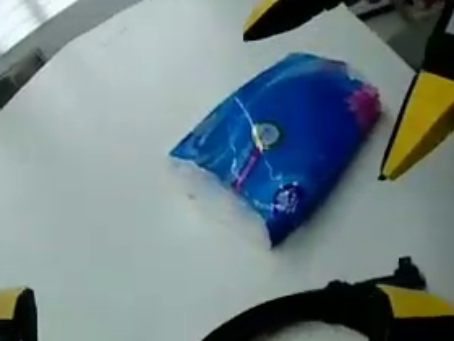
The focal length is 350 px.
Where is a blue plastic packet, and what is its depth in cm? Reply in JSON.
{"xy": [279, 140], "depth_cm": 20.3}
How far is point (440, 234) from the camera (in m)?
0.146
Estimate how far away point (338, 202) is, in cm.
19.8
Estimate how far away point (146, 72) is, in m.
0.575
